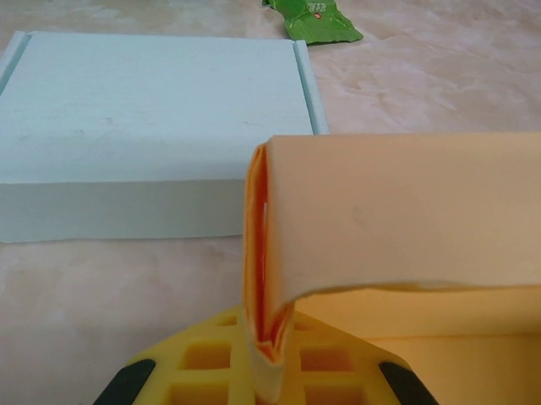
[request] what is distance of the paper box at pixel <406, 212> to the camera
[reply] roughly 0.055 meters
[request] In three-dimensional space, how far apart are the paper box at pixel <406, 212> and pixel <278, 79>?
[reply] roughly 0.132 meters
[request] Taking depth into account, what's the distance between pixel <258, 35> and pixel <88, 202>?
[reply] roughly 0.199 meters
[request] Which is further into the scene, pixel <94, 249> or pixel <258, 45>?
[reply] pixel <258, 45>
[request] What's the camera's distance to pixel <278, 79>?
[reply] roughly 0.169 meters
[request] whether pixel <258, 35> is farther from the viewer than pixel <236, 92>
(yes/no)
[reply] yes
